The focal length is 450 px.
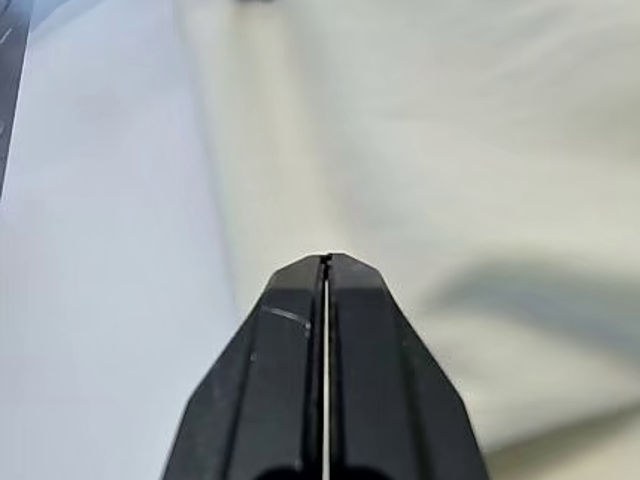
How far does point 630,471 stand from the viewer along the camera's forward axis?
8.6 cm

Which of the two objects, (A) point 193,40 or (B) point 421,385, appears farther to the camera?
(A) point 193,40

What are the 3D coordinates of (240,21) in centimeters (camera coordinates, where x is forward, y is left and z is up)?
(20.6, 3.6, 9.9)

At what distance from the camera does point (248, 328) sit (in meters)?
0.07

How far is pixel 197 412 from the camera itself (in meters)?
0.06

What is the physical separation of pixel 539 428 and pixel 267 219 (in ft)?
0.32

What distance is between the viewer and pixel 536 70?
138mm

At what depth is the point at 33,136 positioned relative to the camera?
0.783ft

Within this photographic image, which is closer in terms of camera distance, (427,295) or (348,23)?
(427,295)

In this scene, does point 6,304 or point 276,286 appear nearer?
point 276,286

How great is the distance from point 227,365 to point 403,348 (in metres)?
0.03

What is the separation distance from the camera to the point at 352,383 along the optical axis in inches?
2.40

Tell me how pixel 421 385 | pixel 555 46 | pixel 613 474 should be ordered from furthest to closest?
pixel 555 46 → pixel 613 474 → pixel 421 385

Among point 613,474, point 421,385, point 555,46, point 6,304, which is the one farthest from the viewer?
point 6,304

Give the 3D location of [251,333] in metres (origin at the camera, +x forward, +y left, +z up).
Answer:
(0.068, 0.010, -0.014)

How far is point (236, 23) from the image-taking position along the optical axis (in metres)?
0.21

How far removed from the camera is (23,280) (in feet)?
0.63

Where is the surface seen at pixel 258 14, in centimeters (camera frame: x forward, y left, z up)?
(20.7, 2.8, 10.3)

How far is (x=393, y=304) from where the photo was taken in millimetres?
73

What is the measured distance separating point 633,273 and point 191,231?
0.14m

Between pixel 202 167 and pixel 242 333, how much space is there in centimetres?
12.4

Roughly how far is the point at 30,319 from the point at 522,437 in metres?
0.18

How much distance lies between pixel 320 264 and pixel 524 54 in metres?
0.11
